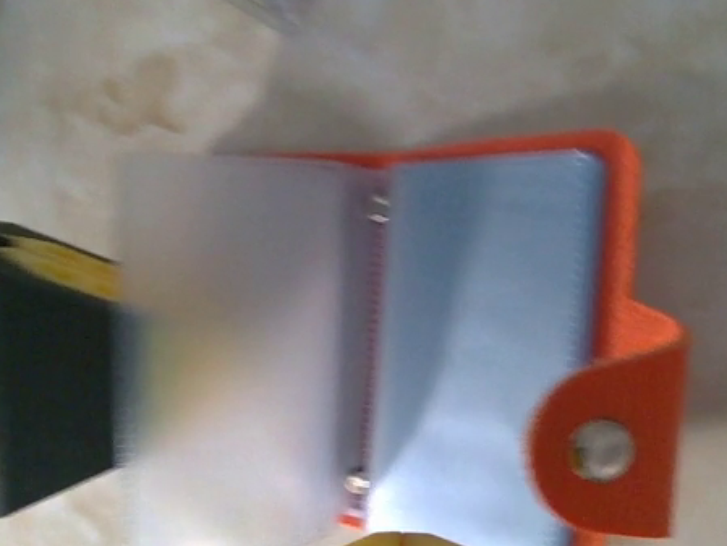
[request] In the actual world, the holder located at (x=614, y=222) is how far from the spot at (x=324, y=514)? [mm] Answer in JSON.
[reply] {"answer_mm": 102}
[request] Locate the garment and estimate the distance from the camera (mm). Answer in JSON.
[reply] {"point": null, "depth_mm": null}
